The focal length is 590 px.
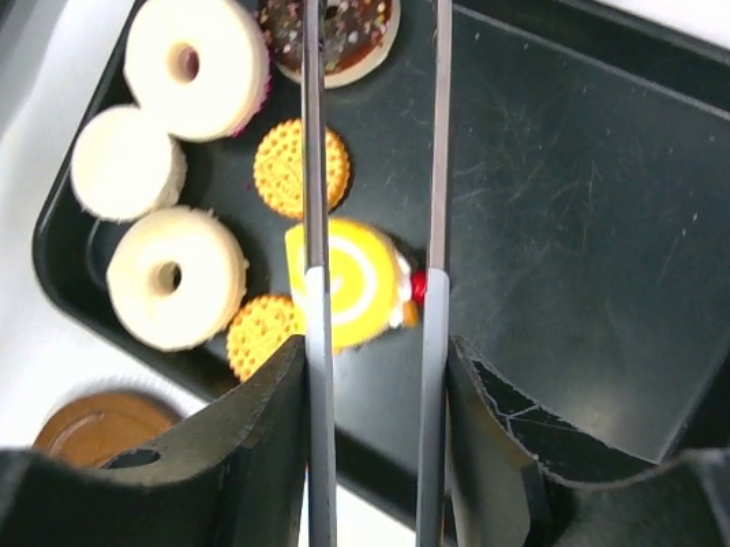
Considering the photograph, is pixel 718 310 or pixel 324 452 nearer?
pixel 324 452

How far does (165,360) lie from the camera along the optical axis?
0.973 feet

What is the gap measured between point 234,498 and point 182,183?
263mm

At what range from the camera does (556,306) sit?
26.9cm

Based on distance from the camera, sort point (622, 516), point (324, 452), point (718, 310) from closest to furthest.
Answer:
1. point (622, 516)
2. point (324, 452)
3. point (718, 310)

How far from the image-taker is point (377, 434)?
288 millimetres

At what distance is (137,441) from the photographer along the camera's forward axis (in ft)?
1.027

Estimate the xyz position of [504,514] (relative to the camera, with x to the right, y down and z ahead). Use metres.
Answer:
(0.016, 0.028, 0.068)

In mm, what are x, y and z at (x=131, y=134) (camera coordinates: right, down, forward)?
(-115, -69, 296)

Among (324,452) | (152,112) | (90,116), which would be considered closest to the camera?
(324,452)

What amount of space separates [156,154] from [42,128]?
0.103 m

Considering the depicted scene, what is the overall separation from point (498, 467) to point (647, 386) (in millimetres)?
216

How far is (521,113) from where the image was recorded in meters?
0.277

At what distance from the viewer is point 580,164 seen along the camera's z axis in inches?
10.60

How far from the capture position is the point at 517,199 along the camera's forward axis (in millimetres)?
276

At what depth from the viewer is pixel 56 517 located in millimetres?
37

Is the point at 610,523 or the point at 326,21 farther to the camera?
the point at 326,21

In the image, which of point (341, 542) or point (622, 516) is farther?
point (341, 542)

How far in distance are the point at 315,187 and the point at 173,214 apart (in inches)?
6.83

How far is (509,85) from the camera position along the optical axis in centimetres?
27.9

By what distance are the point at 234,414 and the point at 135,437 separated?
25.0 cm

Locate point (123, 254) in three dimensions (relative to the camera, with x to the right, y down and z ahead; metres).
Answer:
(-0.119, -0.009, 0.293)

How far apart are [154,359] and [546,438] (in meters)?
0.251
